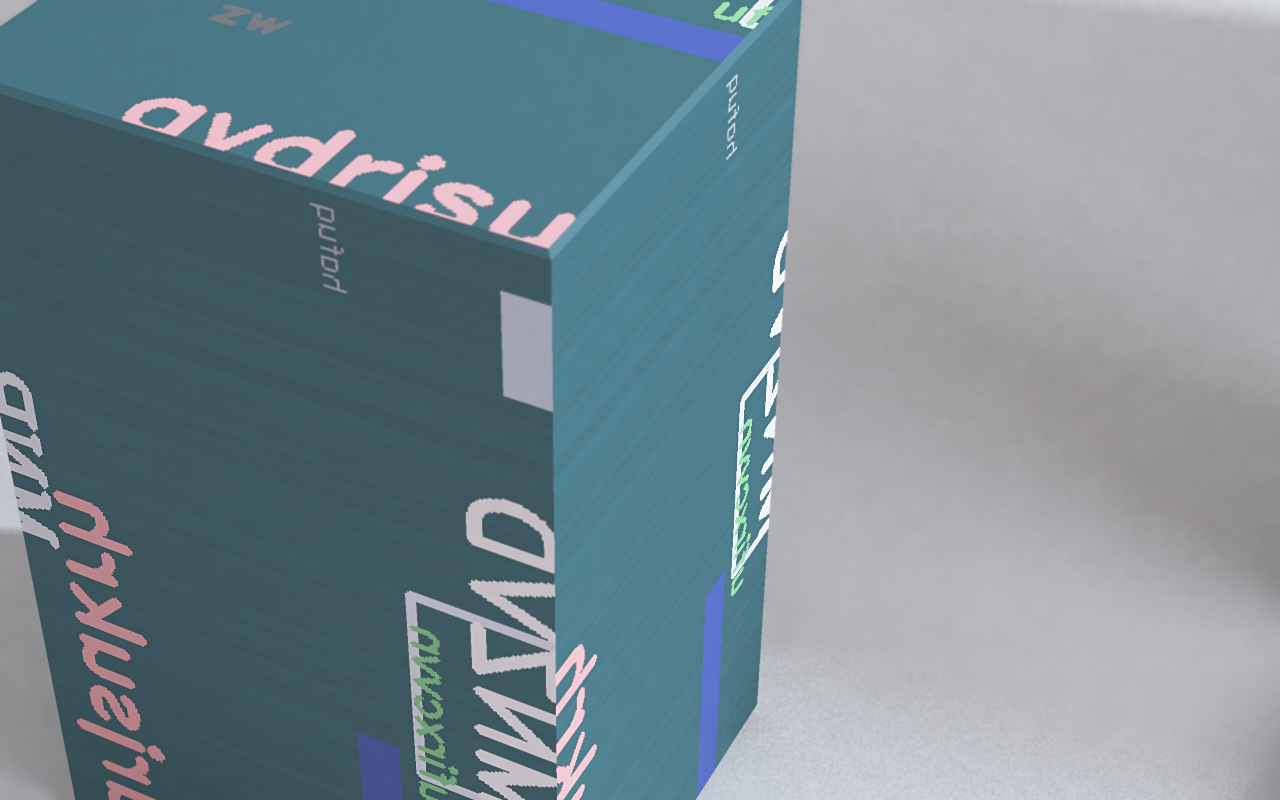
| farther target (pixel (209, 356), pixel (804, 136)) | pixel (804, 136) |
| pixel (242, 224) range from camera (millimetres) | 261 |
| pixel (478, 579) depth value (millimetres) | 277 |
| pixel (446, 372) observed depth (millimetres) | 260 |
| camera range to pixel (1145, 301) (millimetres) | 451 |
| sensor-to-pixel (1234, 627) distance (millimetres) | 381 |
